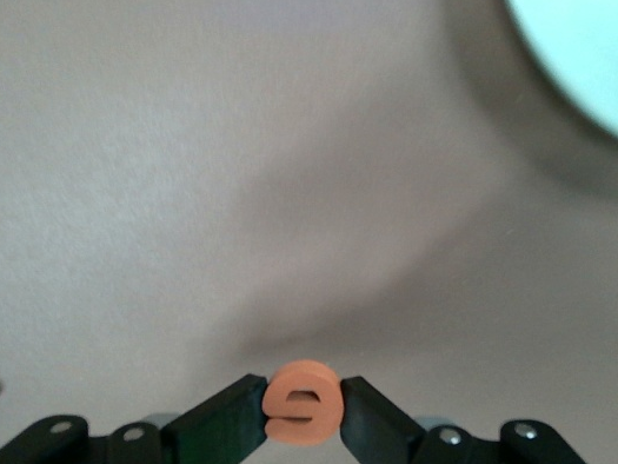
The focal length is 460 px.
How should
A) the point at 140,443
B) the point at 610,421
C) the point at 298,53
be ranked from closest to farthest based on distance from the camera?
1. the point at 140,443
2. the point at 298,53
3. the point at 610,421

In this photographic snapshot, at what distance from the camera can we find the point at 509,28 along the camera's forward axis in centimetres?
17.7

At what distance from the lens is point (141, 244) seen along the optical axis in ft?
0.619

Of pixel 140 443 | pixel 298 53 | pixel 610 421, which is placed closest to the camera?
pixel 140 443

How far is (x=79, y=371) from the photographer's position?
0.196m

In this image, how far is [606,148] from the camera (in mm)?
183

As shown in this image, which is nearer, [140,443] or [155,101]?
[140,443]

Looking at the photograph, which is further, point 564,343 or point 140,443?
point 564,343

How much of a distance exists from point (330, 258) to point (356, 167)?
39mm

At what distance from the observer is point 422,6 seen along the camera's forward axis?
6.94 inches

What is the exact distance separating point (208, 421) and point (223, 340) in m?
0.076

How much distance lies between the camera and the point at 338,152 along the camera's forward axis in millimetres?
184

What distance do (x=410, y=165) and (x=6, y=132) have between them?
6.28 inches

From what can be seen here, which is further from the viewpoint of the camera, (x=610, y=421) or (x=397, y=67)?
(x=610, y=421)

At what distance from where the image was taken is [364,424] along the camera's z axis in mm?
124

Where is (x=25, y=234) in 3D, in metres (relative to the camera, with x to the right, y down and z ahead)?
(-0.113, 0.001, 0.188)

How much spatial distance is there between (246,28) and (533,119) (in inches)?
4.81

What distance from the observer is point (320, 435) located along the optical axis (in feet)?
0.456

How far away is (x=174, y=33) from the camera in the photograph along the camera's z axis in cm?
17.8

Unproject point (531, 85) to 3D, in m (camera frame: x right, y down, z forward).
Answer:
(0.092, -0.060, 0.180)

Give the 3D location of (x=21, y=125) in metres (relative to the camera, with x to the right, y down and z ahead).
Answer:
(-0.112, -0.042, 0.183)

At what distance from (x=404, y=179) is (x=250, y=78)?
7.4 cm

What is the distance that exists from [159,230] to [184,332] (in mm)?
44
